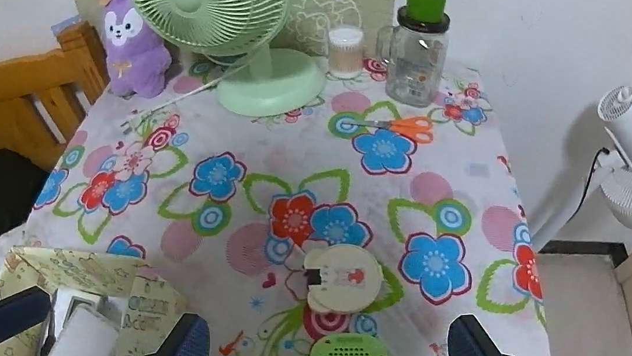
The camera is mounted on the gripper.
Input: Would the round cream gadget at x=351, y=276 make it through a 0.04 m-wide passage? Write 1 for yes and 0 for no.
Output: 0
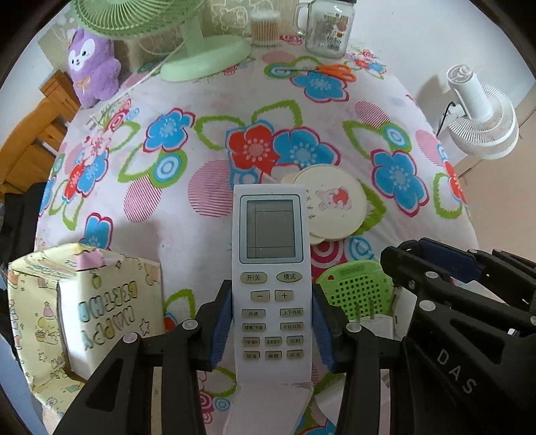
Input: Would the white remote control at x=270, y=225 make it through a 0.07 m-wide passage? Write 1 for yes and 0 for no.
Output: 1
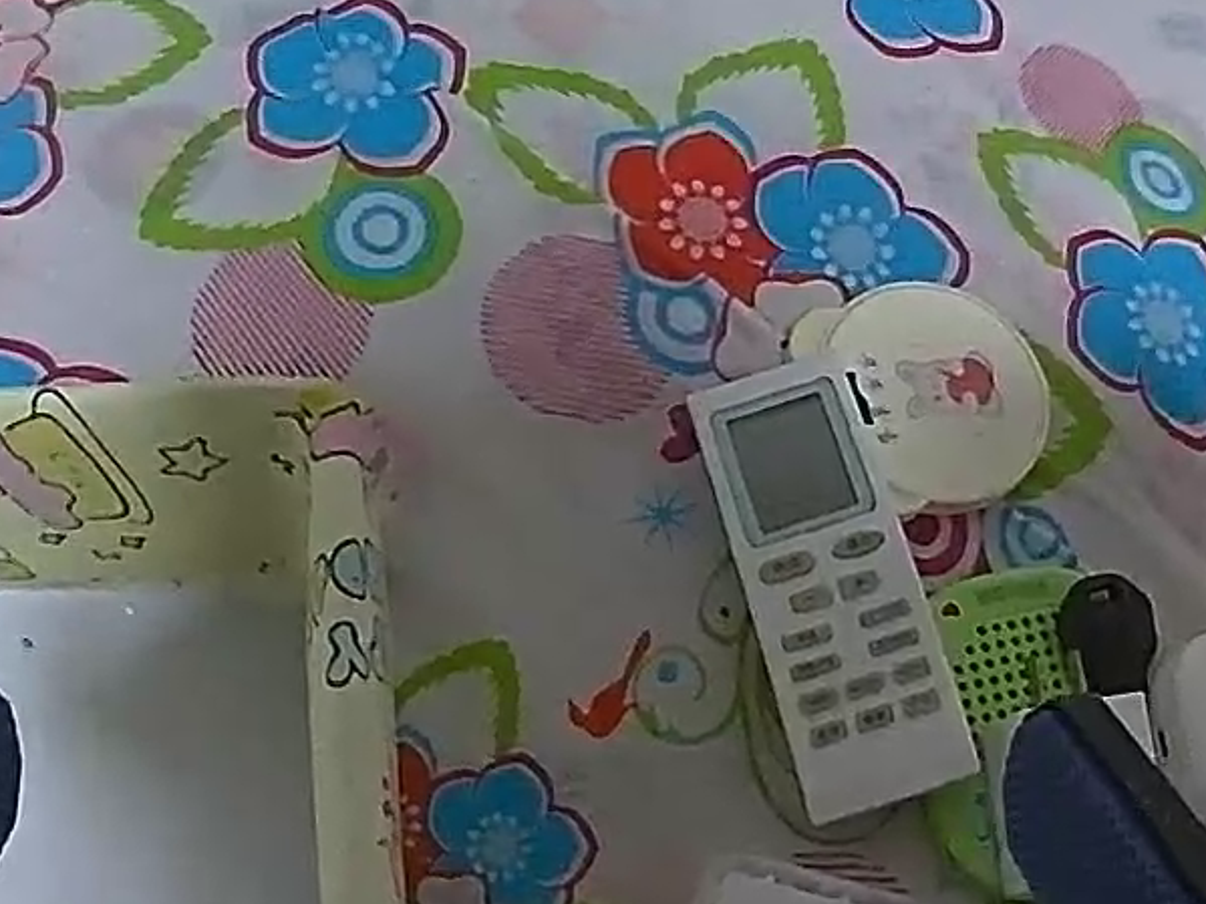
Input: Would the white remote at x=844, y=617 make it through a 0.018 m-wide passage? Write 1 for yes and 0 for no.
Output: 0
